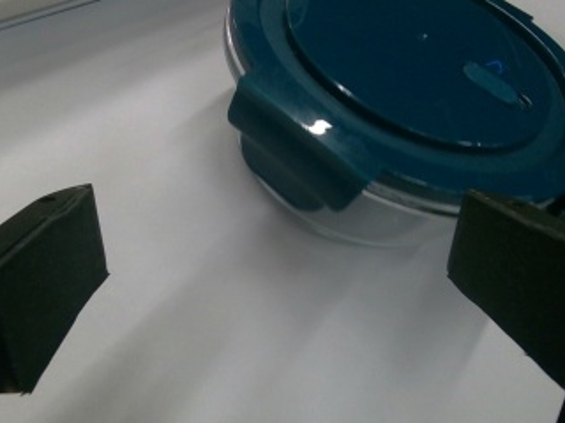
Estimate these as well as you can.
How far is the point at (465, 397) from me, looking through this camera?
a) 0.152 m b) 0.234 m
a)
Work out how far the point at (474, 210) is from the camera's viewpoint.
a) 0.090 m b) 0.064 m
a)
What depth would a depth sensor at the camera report for the point at (203, 113)?
a) 0.509 m b) 0.314 m c) 0.823 m d) 0.194 m
d)
How long would a straight line from the point at (474, 210) to the point at (477, 238) be?
0.006 m
How far off is the point at (477, 238) from whoever took this picture?
a) 0.055 m b) 0.090 m c) 0.147 m
b)
what depth is the point at (101, 371) at
a) 0.067 m b) 0.119 m
b)
